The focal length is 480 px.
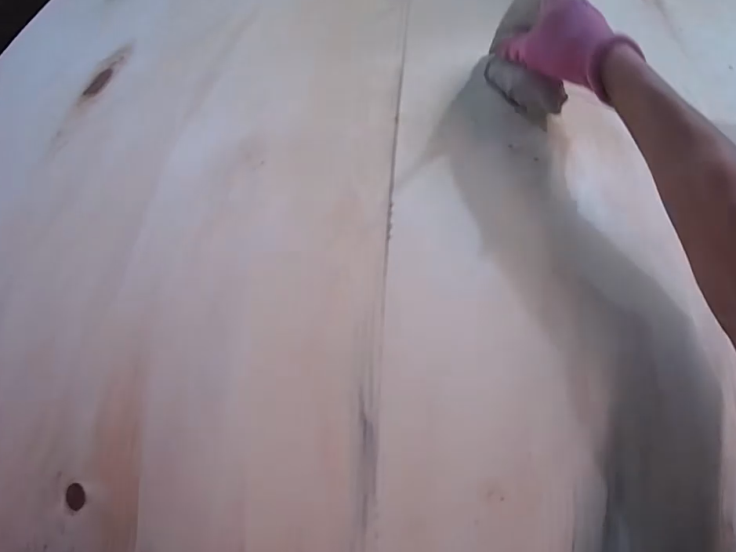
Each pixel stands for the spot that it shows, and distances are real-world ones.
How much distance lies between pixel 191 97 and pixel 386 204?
23.1 cm

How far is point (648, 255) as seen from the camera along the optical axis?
0.329 m

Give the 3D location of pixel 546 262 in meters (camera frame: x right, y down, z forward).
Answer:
(0.129, -0.009, 0.332)

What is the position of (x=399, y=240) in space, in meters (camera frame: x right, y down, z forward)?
(0.022, -0.025, 0.343)

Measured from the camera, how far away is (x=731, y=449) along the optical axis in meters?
0.248

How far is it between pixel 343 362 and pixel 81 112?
1.282 ft

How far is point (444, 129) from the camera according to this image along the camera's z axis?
39.5cm

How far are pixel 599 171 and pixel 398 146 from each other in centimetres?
17.4

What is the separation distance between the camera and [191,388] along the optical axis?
291mm

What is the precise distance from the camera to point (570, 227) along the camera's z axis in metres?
0.344

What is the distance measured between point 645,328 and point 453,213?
167 millimetres

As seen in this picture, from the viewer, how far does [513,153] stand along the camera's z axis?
381mm

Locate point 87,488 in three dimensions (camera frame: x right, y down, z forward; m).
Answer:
(-0.191, 0.141, 0.257)

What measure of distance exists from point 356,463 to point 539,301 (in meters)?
0.164

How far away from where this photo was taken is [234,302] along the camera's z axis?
321 millimetres

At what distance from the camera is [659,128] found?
0.260 meters

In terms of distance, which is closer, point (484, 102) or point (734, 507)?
point (734, 507)

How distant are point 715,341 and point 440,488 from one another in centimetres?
22.8

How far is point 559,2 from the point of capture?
1.041 ft
